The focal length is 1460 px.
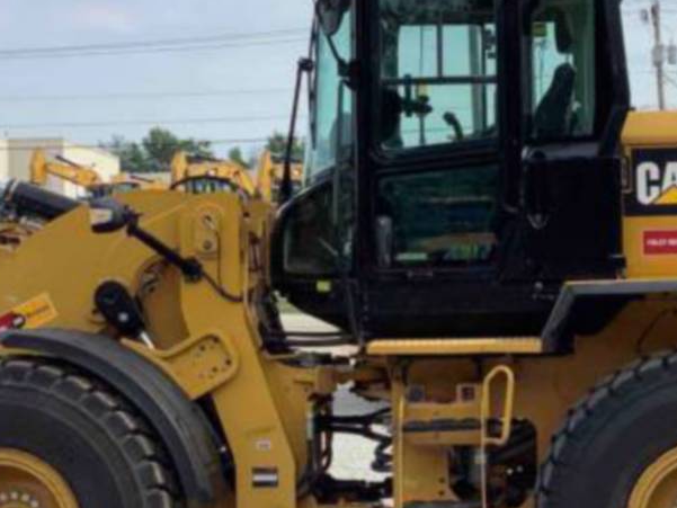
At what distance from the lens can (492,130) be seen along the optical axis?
5.68 metres

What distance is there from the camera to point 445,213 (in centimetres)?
575

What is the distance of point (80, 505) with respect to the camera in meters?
5.45

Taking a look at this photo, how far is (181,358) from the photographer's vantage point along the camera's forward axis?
19.1 ft

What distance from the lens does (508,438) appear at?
5777mm

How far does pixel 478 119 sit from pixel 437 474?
141cm

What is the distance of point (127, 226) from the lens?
19.5 feet

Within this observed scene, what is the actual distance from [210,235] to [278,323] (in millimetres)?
698

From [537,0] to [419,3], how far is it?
18.3 inches

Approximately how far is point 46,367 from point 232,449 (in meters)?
0.79

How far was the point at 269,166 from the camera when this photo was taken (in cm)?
899

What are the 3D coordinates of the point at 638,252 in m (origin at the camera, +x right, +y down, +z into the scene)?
(1.17, 0.00, 5.65)

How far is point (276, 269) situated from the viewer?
627 centimetres

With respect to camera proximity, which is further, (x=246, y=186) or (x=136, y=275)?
(x=246, y=186)

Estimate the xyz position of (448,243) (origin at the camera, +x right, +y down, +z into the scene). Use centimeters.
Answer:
(44, -4, 575)

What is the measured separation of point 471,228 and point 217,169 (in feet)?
10.8

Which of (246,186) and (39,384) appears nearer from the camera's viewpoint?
(39,384)

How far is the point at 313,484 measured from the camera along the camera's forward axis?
602cm

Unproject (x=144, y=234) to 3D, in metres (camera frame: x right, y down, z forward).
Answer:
(-0.77, -0.08, 5.91)

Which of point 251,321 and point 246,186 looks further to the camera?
point 246,186

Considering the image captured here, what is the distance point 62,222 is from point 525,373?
6.50ft
